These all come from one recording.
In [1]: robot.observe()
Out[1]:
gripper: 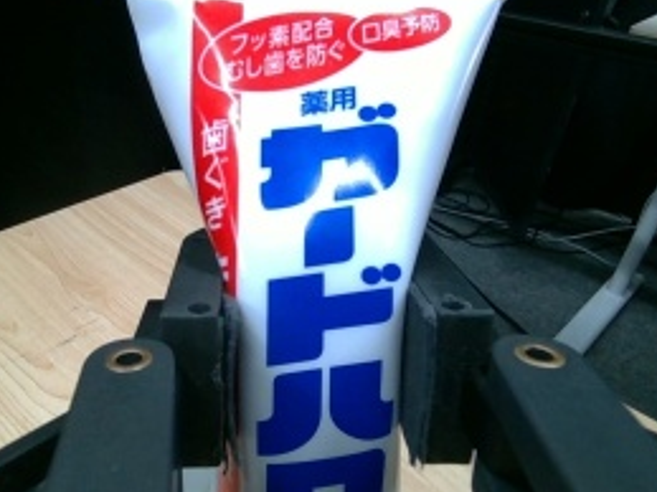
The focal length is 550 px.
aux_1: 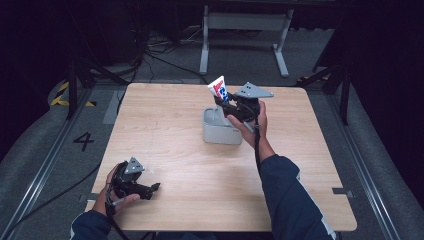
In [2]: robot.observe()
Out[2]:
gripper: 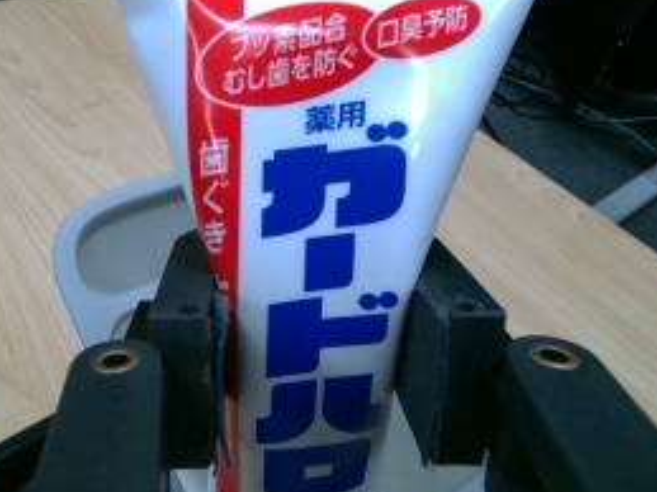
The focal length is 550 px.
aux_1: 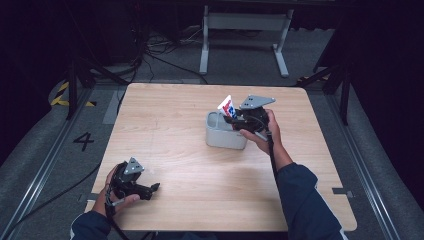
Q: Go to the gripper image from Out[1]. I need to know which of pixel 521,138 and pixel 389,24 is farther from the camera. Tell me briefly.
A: Pixel 521,138 is more distant.
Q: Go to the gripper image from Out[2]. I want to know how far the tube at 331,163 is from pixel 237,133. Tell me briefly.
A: approx 0.013 metres
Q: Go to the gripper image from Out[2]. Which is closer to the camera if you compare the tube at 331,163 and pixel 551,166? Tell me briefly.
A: the tube at 331,163
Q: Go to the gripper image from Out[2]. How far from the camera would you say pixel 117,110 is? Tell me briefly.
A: About 0.348 metres.
